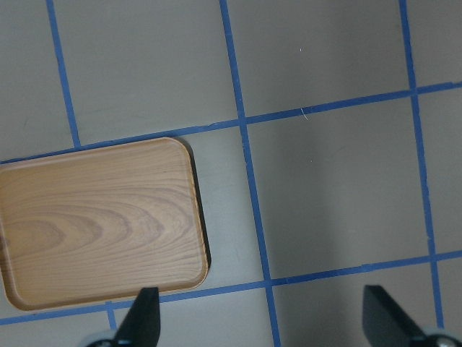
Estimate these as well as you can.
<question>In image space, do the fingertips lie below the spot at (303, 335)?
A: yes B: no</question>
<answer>B</answer>
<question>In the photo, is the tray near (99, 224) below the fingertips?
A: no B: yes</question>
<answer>A</answer>
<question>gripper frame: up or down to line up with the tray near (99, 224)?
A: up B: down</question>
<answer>B</answer>
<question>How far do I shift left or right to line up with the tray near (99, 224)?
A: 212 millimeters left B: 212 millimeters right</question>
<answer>A</answer>
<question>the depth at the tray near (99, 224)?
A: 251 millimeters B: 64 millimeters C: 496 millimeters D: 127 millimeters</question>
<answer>C</answer>
